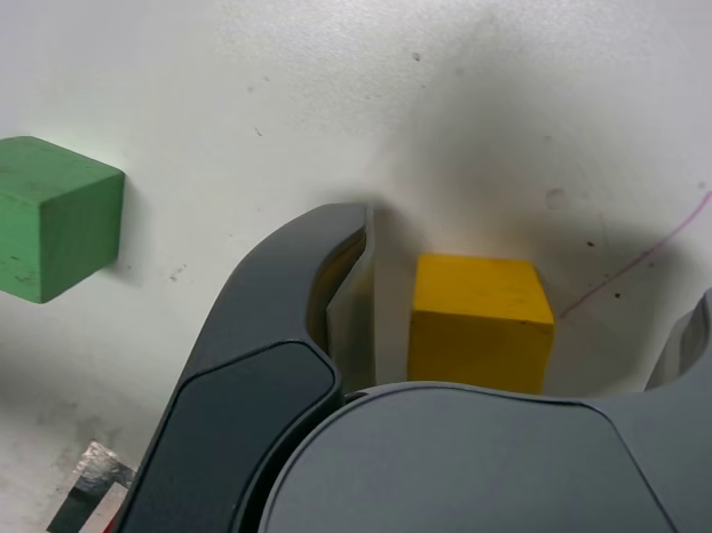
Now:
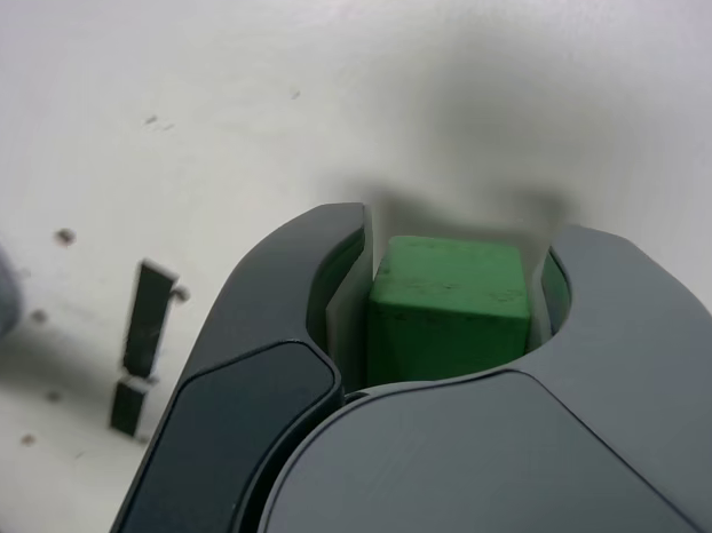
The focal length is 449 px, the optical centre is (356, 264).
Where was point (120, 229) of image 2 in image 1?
out of view
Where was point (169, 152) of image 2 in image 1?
out of view
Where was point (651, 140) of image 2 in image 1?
[196, 136]
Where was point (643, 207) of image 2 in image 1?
[206, 198]
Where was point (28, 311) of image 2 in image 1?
out of view
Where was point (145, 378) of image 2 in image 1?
out of view
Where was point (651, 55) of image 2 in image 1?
[176, 58]
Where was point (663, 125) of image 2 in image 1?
[201, 123]
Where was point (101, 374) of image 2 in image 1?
out of view
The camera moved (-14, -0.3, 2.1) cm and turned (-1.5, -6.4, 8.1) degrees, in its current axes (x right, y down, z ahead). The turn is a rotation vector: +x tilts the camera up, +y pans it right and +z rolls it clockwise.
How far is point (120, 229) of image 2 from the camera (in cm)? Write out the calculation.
Same point in image 1: out of view, so can't triangulate
Depth ≈ 20.7 cm
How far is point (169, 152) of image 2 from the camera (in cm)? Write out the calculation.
Same point in image 1: out of view, so can't triangulate
Depth ≈ 18.2 cm
